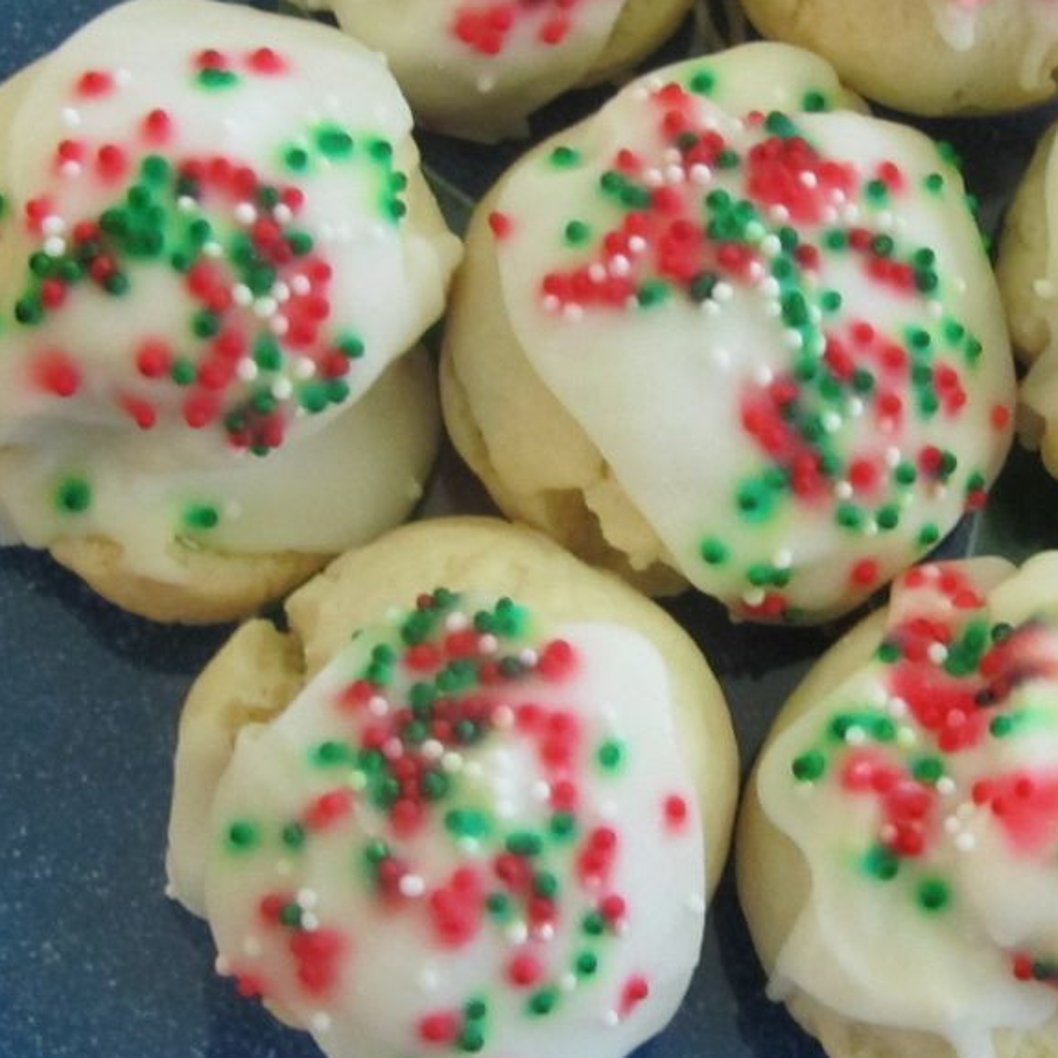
### If you stretched a string from the cookie at column 181, row 303 straight to the pale cookie base at column 391, row 588, how long would it be (inches)?
approx. 1.3 in

### Could you estimate how far the surface at column 225, row 870 is from the camera (inches)?
approx. 10.1 in

### The surface at column 225, row 870 and the surface at column 1029, row 489: distance (inches)?
approx. 3.3 in

### Find the distance between the surface at column 1029, row 489 and the camera. Give it in inches.
approx. 11.3 in

